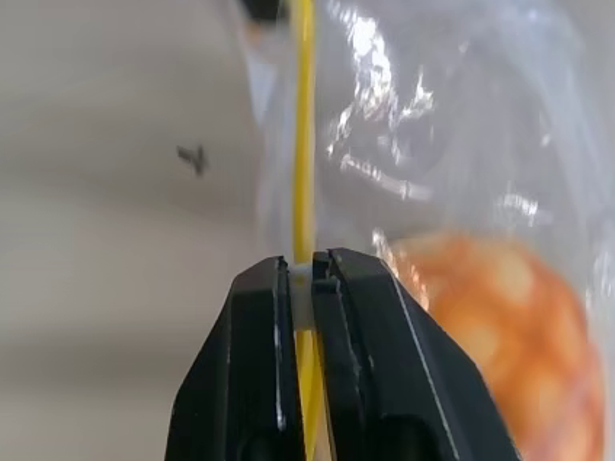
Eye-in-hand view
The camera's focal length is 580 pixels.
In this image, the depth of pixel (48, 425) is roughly 12.2 cm.
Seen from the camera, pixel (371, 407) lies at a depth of 6.5 cm.
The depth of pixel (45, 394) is 12.3 cm.
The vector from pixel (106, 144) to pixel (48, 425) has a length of 6.8 cm.
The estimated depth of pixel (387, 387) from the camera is 6.6 cm.
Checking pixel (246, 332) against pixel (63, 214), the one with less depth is pixel (246, 332).
